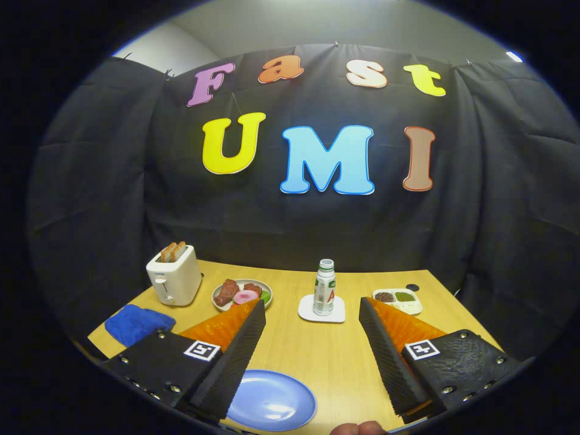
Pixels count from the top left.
Checking: how far is the white toaster at (174, 277) from the table at (311, 356)?
[A] 96.8 cm
[B] 21.6 cm
[C] 45.7 cm
Answer: C
Could you figure out which of the table at (311, 356) and the white toaster at (174, 277) is farther away?
[A] the white toaster
[B] the table
Answer: A
what is distance of the spot at pixel (391, 195) to the camera
[A] 105.4 cm
[B] 41.9 cm
[C] 66.5 cm
Answer: C
Which is more close to camera, the white coaster at (322, 316) or the food plate at (243, 294)?
[A] the white coaster
[B] the food plate
Answer: A
Does the spot at pixel (215, 137) fall at a range of less than 120 cm from the camera?
[A] Yes
[B] No
Answer: A
how far between the food plate at (243, 294) and the white coaster at (322, 316)
[A] 17.0 cm
[B] 26.3 cm
Answer: B
